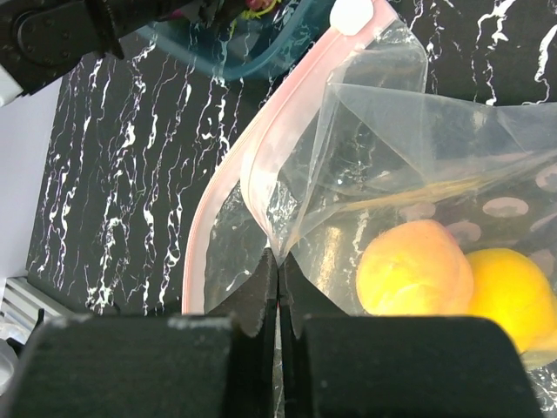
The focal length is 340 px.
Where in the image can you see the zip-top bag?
[383,131]

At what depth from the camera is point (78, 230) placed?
23.08 inches

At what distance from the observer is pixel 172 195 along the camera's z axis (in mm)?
481

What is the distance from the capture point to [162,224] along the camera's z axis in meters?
0.49

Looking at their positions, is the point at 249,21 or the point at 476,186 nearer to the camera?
the point at 476,186

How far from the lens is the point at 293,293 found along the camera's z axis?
9.5 centimetres

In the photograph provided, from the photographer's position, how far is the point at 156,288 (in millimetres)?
484

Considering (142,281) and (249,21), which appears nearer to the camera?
(249,21)

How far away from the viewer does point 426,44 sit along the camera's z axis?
33.0cm

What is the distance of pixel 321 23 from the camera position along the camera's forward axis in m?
0.39

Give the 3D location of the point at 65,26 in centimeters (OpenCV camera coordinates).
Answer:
(-16.1, -13.8, 25.0)

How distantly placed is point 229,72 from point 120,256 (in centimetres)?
32.2

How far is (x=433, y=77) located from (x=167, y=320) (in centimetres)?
36.0

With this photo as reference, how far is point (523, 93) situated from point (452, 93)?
0.184ft

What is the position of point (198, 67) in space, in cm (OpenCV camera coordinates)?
(-11.7, -20.4, 47.6)

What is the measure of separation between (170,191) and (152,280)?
13.1 centimetres

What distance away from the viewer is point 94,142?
58.2 cm

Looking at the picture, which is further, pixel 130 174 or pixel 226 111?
pixel 130 174
